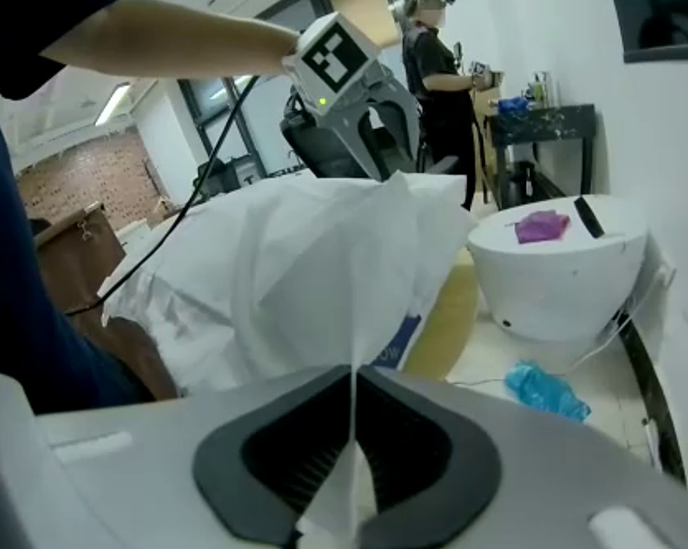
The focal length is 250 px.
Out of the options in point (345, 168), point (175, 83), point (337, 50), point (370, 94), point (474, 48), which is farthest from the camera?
point (175, 83)

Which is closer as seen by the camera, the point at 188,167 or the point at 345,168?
the point at 345,168

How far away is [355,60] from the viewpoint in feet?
0.629

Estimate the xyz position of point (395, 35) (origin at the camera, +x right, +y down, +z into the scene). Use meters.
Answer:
(0.498, -2.395, 1.805)

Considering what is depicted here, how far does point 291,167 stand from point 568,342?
3458 millimetres

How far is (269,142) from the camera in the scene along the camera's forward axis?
312.2 centimetres

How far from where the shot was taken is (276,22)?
79.71 inches

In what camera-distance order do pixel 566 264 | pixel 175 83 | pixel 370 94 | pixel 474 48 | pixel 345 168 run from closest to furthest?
pixel 370 94 → pixel 566 264 → pixel 345 168 → pixel 474 48 → pixel 175 83

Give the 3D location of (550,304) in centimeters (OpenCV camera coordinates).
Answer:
(73.5, 12.5, 73.5)

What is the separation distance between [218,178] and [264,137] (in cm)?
105.8

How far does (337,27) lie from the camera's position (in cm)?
16.4

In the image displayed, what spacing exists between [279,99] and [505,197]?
296.6 cm

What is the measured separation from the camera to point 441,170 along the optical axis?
0.888 m

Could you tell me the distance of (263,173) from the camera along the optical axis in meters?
3.485

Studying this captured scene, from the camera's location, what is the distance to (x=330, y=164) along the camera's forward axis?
3.184ft

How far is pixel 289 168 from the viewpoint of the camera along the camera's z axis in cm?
325.5

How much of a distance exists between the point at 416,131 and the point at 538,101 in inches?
64.69

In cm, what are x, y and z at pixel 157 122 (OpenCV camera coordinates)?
(-317.2, -243.7, 315.2)

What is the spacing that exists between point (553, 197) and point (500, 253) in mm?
715

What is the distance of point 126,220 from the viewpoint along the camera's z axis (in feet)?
11.473

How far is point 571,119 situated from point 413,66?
2.783ft

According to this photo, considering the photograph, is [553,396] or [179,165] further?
[179,165]

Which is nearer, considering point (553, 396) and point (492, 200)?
point (553, 396)
